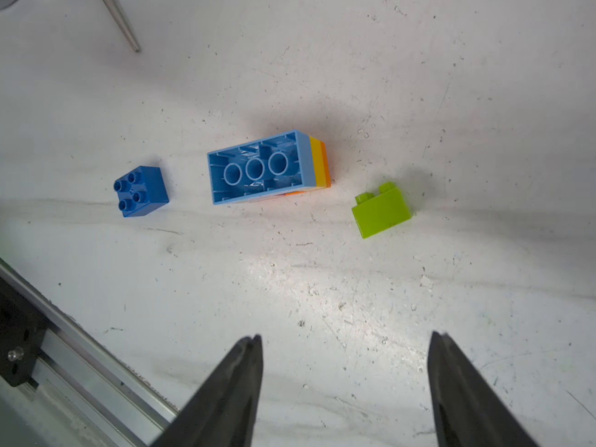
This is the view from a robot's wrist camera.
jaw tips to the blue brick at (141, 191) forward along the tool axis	157mm
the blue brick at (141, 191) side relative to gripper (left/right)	left
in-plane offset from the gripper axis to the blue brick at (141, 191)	left: 168mm / down: 33mm
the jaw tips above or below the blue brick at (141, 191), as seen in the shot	below
